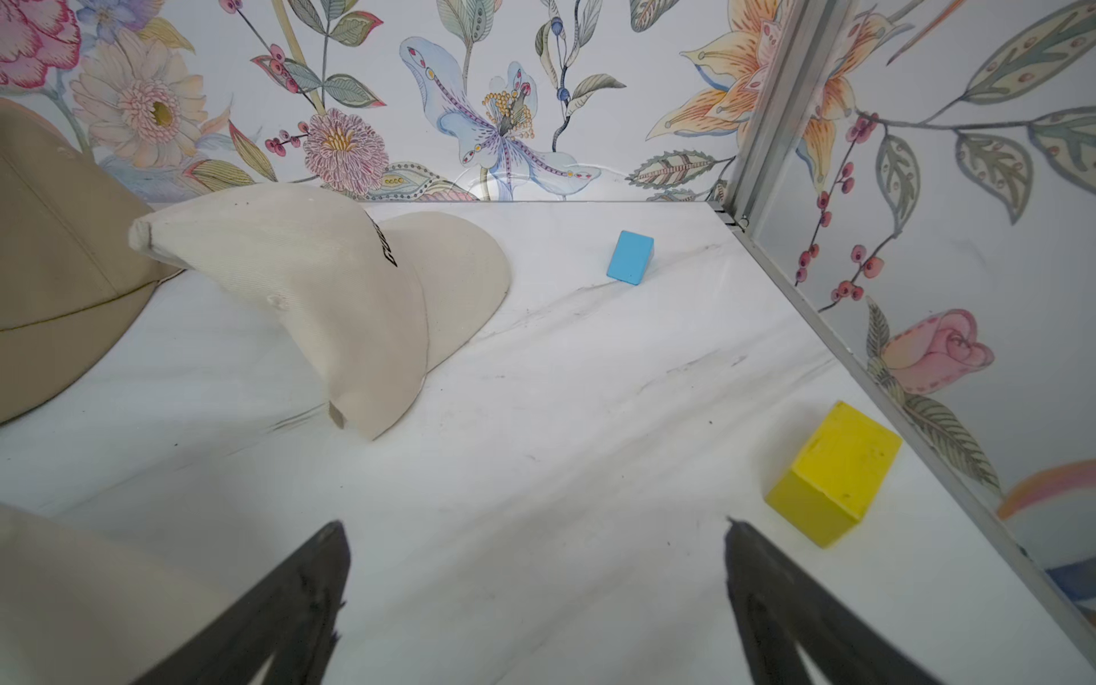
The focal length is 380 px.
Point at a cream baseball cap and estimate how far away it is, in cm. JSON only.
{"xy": [382, 295], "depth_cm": 21.3}
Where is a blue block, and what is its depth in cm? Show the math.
Position in the image: (633, 246)
Opposite edges: (623, 281), (639, 234)
Apparent span = √((639 - 623)² + (281 - 234)²) = 50 px
True span ≈ 4.0 cm
Depth = focal length × true span / apparent span = 380 × 4.0 / 50 = 30.4 cm
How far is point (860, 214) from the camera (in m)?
0.34
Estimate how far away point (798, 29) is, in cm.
37.8
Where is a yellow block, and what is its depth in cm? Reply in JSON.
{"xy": [823, 493], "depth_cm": 16.8}
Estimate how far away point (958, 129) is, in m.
0.27
